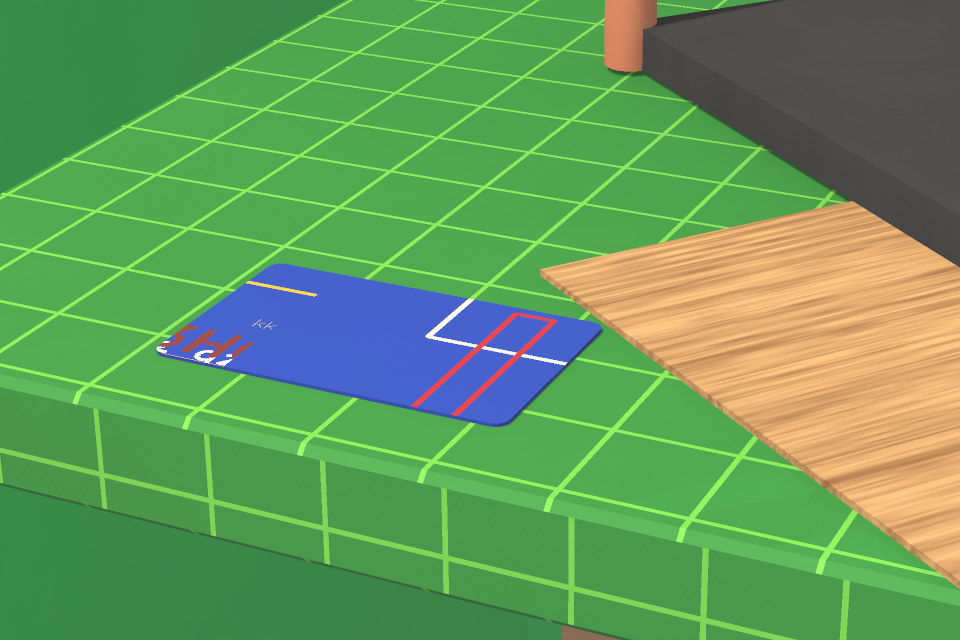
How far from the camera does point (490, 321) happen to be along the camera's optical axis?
52.3 cm

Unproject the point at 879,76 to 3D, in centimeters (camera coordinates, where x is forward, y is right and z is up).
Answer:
(63.1, 10.9, 6.6)

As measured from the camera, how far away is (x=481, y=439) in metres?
0.473

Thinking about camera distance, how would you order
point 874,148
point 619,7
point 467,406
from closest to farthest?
point 467,406 → point 874,148 → point 619,7

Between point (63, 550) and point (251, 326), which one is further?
point (63, 550)

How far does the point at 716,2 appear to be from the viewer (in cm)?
74.1

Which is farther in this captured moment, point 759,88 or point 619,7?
point 619,7

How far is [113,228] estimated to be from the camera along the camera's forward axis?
1.893 feet

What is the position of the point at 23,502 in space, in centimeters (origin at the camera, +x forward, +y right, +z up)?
(86.0, -16.9, -6.8)

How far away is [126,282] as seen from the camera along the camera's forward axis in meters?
0.547

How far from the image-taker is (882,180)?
56.9 cm

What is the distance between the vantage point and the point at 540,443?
47.1cm

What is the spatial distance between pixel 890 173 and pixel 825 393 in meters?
0.098

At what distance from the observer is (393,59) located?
0.694 meters

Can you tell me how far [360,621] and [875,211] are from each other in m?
0.616

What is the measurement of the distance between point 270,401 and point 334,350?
0.026 m

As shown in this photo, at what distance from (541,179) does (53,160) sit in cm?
29.1

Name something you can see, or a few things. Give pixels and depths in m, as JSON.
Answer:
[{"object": "card", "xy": [384, 343], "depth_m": 0.513}]
